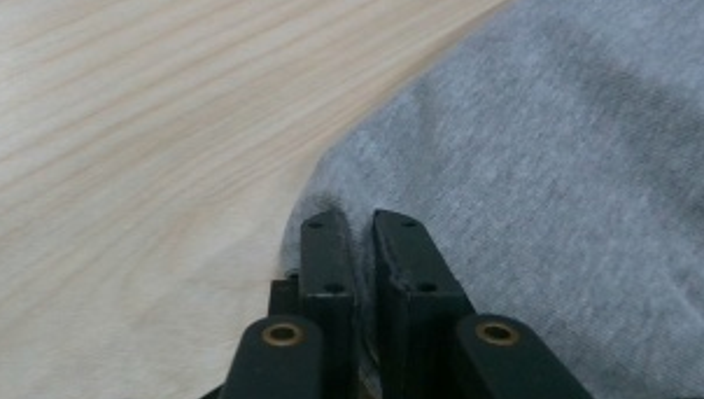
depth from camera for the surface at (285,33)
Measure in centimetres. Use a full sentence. The distance between the lens and the surface at (285,33) is 16.4 cm.
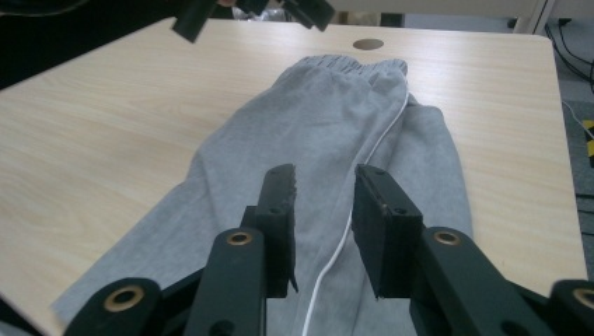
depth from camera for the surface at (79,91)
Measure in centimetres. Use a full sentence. The distance between the lens and the surface at (79,91) is 47.1 cm.
